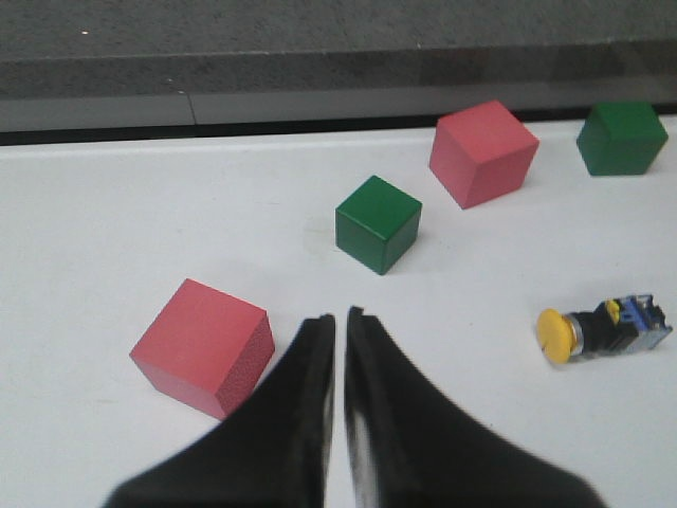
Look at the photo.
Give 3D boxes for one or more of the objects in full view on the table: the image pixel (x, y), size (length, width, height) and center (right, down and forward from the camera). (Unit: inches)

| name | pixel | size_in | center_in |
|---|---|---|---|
| green cube | [378, 222] | [2.0, 2.0, 2.0] | [1.3, -0.7, 16.2] |
| red cube | [480, 153] | [2.5, 2.4, 2.3] | [4.8, -3.2, 17.6] |

